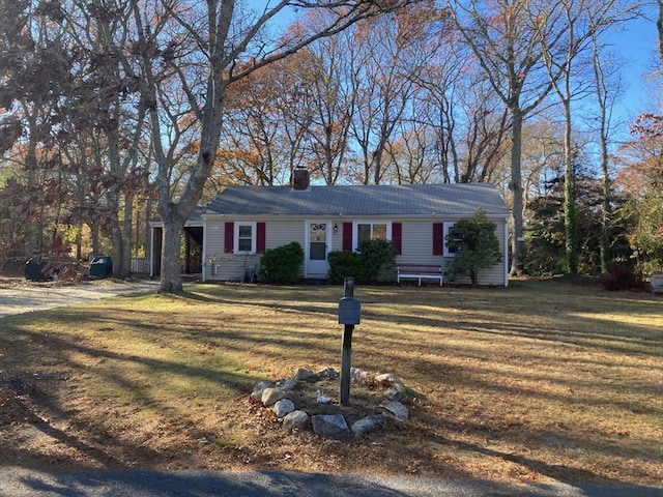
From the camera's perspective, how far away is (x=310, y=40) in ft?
37.4

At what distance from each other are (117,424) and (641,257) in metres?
18.9

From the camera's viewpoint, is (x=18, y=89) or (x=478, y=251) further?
(x=478, y=251)

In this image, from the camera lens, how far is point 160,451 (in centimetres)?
353

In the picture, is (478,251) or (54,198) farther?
(478,251)

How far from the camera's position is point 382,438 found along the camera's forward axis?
3693 millimetres

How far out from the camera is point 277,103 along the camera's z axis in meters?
28.2

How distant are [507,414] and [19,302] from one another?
11.5m

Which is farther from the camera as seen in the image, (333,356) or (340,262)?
(340,262)

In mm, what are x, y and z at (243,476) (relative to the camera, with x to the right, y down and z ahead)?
(-570, 1487, 3152)

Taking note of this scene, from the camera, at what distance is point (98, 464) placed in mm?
3375

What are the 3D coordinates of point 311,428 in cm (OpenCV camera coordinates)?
(-16, 141, 381)

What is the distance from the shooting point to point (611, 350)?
6441 millimetres

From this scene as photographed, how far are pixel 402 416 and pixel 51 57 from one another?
153 inches

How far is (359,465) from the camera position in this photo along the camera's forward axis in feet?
10.8

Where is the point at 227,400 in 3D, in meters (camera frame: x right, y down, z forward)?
(-0.96, 1.40, 4.47)

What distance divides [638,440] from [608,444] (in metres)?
0.27

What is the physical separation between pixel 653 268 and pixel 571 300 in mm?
5032

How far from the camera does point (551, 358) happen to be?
5.96 meters

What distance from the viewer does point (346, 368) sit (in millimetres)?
4121

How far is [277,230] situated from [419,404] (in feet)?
44.4

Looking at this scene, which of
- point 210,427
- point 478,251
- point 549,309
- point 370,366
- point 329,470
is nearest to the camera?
point 329,470

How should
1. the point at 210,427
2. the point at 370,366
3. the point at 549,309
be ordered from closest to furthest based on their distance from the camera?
the point at 210,427 → the point at 370,366 → the point at 549,309
